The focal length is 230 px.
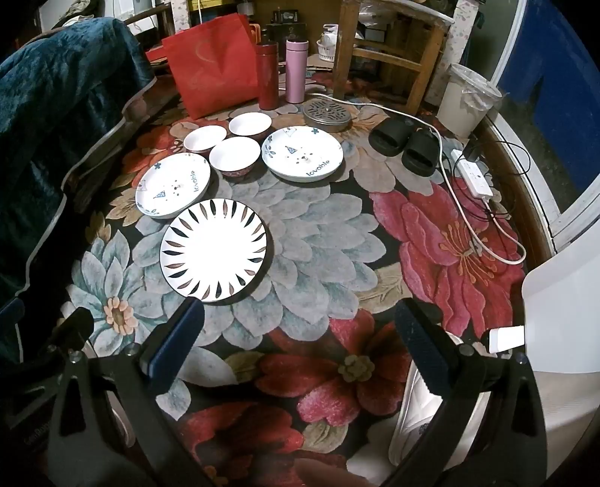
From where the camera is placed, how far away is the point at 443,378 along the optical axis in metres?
0.060

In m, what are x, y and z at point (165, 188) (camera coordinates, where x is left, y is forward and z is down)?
(0.312, 0.475, -0.117)

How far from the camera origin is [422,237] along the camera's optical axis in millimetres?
435

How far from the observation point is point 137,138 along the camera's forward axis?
595mm

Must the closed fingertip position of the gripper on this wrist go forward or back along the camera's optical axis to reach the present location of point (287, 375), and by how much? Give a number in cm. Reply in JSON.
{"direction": "forward", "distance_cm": 18.3}

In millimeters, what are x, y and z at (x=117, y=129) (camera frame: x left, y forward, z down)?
(459, 406, -279)

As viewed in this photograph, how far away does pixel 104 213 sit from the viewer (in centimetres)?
44.9

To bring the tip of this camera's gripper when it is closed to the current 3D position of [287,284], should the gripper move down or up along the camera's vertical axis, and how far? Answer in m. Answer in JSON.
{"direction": "down", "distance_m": 0.040}

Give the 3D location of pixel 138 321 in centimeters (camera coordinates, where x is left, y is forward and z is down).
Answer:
(29.4, 33.5, 15.5)

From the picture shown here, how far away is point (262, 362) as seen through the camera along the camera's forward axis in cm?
32.2

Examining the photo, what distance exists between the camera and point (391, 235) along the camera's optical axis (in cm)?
43.5

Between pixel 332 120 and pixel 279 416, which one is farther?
pixel 332 120

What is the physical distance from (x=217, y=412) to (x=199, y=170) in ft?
1.634

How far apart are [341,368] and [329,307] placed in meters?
0.105

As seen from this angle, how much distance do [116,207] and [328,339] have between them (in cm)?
58.3

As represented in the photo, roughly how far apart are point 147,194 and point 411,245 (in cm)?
59.9

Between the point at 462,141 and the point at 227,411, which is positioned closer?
the point at 227,411

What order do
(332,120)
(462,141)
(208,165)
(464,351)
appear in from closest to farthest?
(464,351) → (208,165) → (332,120) → (462,141)

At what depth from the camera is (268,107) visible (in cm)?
63.6

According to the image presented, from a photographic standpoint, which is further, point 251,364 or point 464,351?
point 251,364

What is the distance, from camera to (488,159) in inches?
23.81

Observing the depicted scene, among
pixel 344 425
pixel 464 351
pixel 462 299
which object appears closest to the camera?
pixel 464 351

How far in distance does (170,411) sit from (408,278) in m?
0.492

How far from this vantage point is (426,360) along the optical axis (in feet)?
0.246

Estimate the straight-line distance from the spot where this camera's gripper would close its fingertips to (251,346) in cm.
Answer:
25.7

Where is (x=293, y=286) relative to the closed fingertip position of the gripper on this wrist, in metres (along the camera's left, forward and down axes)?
(0.007, 0.250, 0.043)

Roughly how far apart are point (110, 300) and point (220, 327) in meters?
0.255
